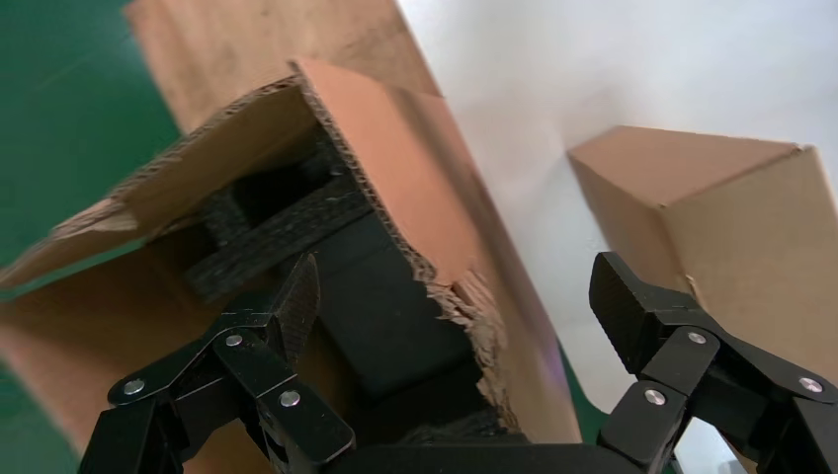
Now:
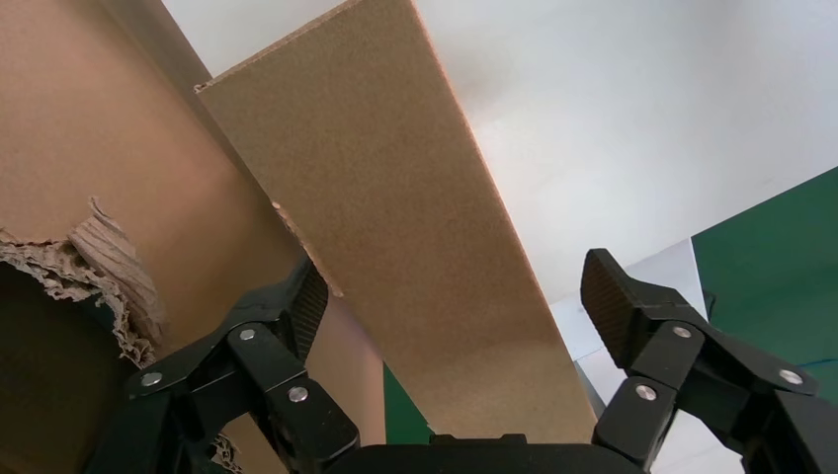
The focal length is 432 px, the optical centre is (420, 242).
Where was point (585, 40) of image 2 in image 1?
[802, 136]
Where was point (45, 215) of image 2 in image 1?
[442, 267]
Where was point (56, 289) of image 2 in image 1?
[457, 316]
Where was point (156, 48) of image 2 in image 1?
[433, 144]
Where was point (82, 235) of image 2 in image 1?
[465, 282]
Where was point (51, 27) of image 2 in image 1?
[405, 139]
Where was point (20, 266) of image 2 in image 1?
[441, 299]
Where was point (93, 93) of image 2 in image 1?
[425, 182]
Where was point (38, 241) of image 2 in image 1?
[446, 284]
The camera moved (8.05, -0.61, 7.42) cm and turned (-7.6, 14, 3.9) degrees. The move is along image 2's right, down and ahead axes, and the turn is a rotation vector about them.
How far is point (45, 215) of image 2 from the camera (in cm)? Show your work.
In image 1: (442, 267)
Lens distortion: small
Without the rotation = (442, 267) rotated by (7.6, -14, -3.9) degrees = (335, 211)
Shift in x = 335 - 45 = 290 px
Pixels from centre = 335 - 420 = -85 px
Depth = (focal length * move right - pixels from centre * move ahead) / shift = (432 * 8.05 - (-85) * 7.42) / 290 = (3477.6 - (-630.7)) / 290 = 4108.3 / 290 = 14.2 cm
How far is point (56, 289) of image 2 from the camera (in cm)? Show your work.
In image 1: (457, 316)
Lens distortion: small
Without the rotation = (457, 316) rotated by (7.6, -14, -3.9) degrees = (354, 259)
Shift in x = 354 - 56 = 298 px
Pixels from centre = 354 - 420 = -66 px
Depth = (focal length * move right - pixels from centre * move ahead) / shift = (432 * 8.05 - (-66) * 7.42) / 298 = (3477.6 - (-489.72)) / 298 = 3967.32 / 298 = 13.3 cm
